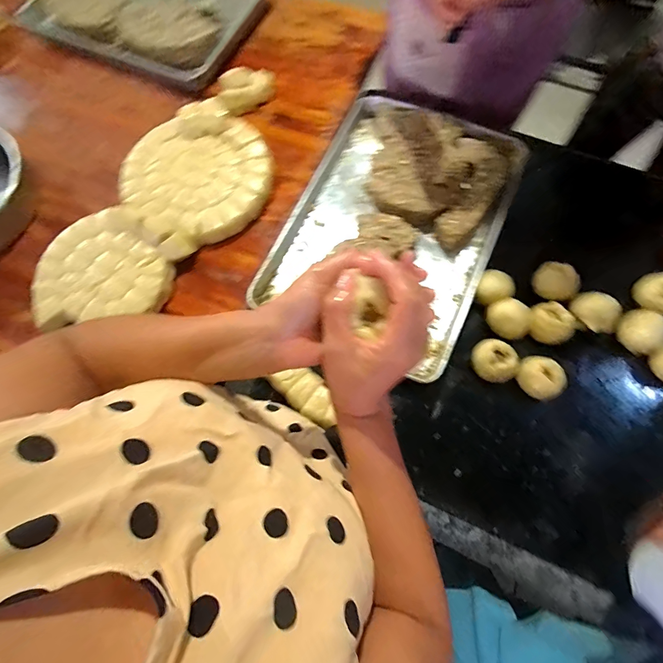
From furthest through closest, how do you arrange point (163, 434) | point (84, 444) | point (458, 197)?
point (458, 197)
point (163, 434)
point (84, 444)

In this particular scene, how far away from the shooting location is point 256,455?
285mm

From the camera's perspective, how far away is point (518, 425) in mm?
646

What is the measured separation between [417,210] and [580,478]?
0.587m

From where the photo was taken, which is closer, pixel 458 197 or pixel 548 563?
pixel 548 563

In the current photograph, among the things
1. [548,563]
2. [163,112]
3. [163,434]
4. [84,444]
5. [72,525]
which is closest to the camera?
[72,525]

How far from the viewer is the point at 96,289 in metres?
0.703

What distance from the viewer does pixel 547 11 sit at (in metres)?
0.649

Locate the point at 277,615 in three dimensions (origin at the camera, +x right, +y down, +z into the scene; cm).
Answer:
(-3.1, 16.1, 20.0)

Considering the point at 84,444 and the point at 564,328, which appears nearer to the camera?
the point at 84,444

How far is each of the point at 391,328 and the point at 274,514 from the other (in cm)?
15.6

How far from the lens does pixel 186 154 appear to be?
2.585ft

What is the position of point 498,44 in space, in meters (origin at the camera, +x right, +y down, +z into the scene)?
(0.338, -0.581, 0.717)

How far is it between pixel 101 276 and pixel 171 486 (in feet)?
2.083

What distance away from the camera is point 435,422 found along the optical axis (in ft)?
2.177

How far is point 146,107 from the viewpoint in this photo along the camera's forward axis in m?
0.894

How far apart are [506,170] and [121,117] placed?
0.934 m

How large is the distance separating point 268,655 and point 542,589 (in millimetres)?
630

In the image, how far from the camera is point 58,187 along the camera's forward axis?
2.640 feet

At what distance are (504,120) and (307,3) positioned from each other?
62.7cm

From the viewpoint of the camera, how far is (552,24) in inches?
26.67

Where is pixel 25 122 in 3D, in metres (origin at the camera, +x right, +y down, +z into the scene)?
(-0.900, -0.615, 1.041)
